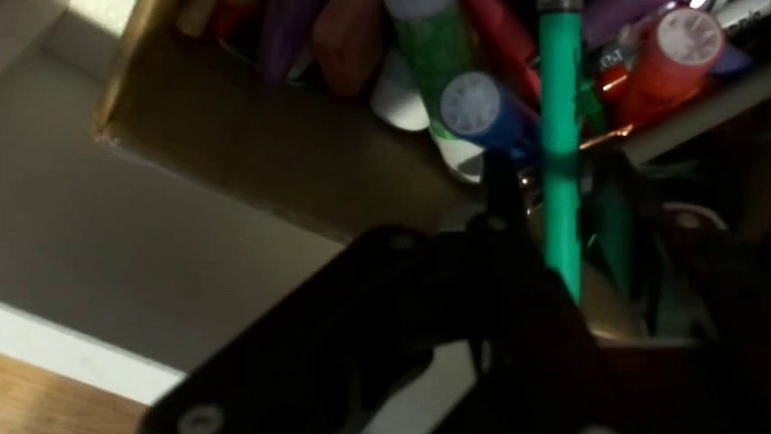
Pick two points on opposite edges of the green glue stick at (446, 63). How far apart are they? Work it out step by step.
True span ~ 1.8 cm
Edges: (412, 75), (473, 54)
Apparent span = sqrt((473 - 412)**2 + (75 - 54)**2) = 65 px
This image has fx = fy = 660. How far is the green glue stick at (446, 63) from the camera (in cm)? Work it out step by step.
Depth = focal length * true span / apparent span = 660 * 1.8 / 65 = 18.3 cm
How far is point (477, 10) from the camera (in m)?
0.18
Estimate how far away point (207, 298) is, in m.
0.18
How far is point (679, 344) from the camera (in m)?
0.10
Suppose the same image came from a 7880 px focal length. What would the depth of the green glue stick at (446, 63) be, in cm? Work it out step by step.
Depth = focal length * true span / apparent span = 7880 * 1.8 / 65 = 218.2 cm
